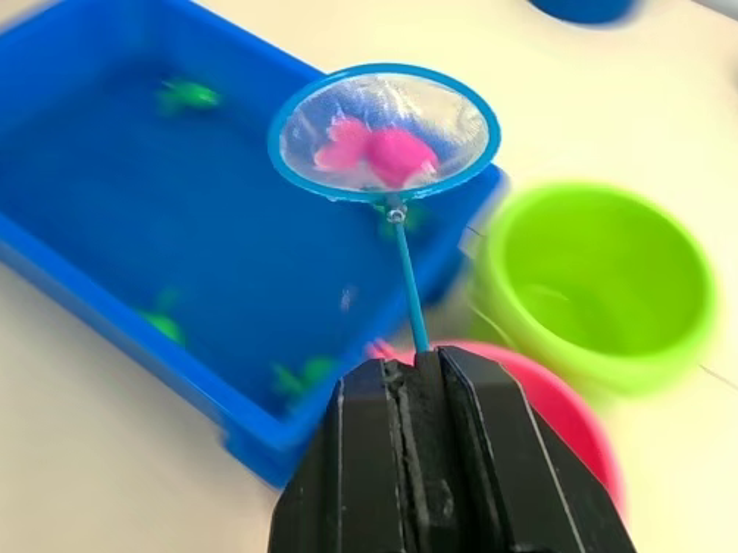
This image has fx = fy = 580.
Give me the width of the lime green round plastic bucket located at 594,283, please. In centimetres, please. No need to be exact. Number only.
12
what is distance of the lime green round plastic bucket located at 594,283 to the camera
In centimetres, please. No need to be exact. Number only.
34
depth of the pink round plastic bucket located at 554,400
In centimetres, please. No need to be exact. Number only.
26
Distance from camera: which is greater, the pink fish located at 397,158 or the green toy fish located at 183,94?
green toy fish
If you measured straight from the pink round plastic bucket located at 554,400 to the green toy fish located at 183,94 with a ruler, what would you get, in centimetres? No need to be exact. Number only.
33
